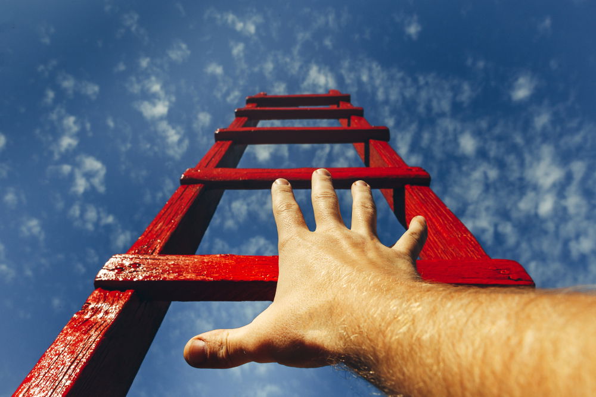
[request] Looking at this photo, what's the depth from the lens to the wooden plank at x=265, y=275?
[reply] 40.0 cm
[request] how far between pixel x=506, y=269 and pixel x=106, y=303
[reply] 49.1 cm
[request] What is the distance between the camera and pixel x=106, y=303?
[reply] 38.7 cm
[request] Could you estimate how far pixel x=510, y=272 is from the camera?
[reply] 39.6 cm
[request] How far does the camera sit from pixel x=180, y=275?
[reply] 40.2 cm
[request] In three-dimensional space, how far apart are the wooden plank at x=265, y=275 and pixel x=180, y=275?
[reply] 10.6 cm
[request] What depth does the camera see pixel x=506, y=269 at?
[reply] 39.8 cm
